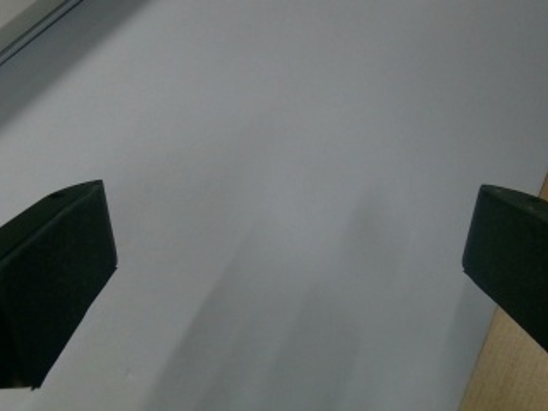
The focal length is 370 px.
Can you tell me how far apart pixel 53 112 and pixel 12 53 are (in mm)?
57

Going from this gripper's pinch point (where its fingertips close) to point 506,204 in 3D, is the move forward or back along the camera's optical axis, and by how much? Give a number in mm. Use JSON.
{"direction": "back", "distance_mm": 31}

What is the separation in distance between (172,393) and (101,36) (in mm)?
196

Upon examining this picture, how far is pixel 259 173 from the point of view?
161 mm

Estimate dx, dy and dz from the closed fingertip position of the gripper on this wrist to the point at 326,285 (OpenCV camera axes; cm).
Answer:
(1.2, 2.3, 2.4)

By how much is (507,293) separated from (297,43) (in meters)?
0.163

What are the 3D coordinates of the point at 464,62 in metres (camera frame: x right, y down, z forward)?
(0.095, -0.071, 0.187)

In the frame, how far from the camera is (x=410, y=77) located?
0.184m

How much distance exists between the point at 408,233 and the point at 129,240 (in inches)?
4.36

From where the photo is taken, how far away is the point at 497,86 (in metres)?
0.179

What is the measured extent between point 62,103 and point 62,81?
0.017 meters

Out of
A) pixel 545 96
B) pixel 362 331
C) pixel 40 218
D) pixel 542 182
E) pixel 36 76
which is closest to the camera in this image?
pixel 40 218

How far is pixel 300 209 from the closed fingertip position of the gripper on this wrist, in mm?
40

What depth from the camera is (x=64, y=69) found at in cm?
20.0

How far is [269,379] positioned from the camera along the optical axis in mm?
122

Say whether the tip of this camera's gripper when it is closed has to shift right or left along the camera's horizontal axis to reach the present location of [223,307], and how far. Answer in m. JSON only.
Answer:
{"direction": "left", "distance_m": 0.025}

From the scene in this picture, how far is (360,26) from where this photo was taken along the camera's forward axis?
0.203 metres

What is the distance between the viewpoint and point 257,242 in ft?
0.479

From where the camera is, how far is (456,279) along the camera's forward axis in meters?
0.135

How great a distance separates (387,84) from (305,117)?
45 mm

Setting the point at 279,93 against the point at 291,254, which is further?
the point at 279,93

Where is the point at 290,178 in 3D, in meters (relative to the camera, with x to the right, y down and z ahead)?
(0.007, -0.011, 0.159)

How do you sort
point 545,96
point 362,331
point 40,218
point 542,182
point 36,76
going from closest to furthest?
point 40,218, point 362,331, point 542,182, point 545,96, point 36,76

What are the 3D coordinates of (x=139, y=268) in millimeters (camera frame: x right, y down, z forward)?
(-53, 24, 143)

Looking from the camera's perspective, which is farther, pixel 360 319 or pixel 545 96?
pixel 545 96

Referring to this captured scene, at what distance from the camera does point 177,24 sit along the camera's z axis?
0.213 m
